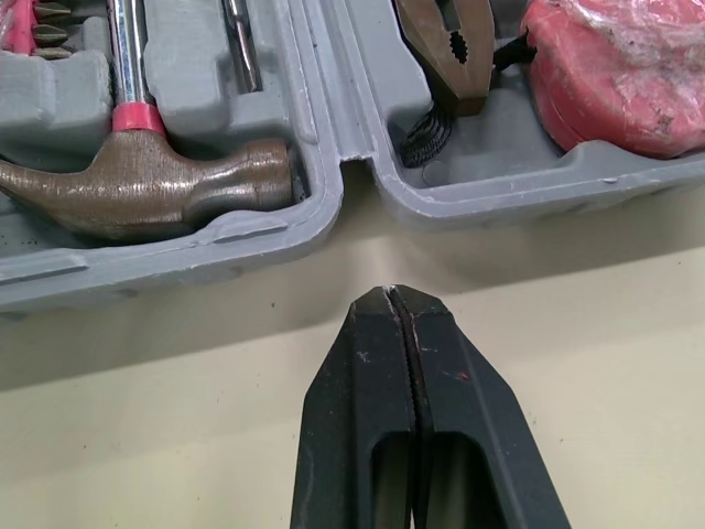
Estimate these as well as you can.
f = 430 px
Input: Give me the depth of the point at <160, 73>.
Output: 11.1 centimeters
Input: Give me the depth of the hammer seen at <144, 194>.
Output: 9.9 centimeters
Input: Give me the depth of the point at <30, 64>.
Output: 10.8 centimeters
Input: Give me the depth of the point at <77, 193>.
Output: 9.8 centimeters
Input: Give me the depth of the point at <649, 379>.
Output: 10.7 centimeters
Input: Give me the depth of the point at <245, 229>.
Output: 9.5 centimeters
